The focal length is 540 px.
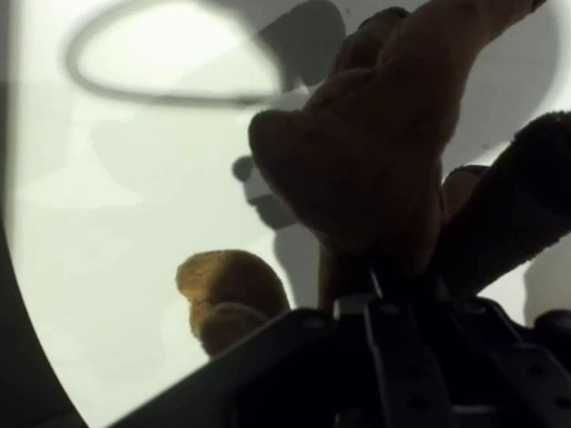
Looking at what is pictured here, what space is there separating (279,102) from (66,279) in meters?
0.183

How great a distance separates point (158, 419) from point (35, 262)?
0.973 ft

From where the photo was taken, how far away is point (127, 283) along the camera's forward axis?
0.365 metres

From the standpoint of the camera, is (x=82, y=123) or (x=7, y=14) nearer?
(x=7, y=14)

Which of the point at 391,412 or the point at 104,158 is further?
the point at 104,158

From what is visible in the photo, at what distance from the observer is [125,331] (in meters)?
0.385

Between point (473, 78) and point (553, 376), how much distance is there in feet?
0.808

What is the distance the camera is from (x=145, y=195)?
334 mm

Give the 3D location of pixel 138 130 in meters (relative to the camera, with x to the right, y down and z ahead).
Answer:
(-0.084, -0.048, 0.314)

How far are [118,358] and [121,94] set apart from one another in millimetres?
198

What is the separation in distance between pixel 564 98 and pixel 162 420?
309 millimetres

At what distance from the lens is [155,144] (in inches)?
12.52

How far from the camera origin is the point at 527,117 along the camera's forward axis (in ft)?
1.053

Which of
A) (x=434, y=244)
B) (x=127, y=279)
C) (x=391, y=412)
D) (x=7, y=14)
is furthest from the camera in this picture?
(x=127, y=279)

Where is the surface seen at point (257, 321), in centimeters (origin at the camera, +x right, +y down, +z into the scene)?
(-0.8, 3.0, 15.2)

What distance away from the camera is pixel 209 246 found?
35.3 cm

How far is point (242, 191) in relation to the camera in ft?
1.100

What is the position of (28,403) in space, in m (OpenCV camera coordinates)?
(-0.678, 0.502, 1.461)

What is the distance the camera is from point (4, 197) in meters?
0.330

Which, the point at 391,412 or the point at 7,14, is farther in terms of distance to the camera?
the point at 7,14

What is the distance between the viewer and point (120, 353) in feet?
1.296

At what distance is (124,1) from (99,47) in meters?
0.027

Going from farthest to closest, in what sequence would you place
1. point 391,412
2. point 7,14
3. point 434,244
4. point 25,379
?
point 25,379 → point 7,14 → point 434,244 → point 391,412
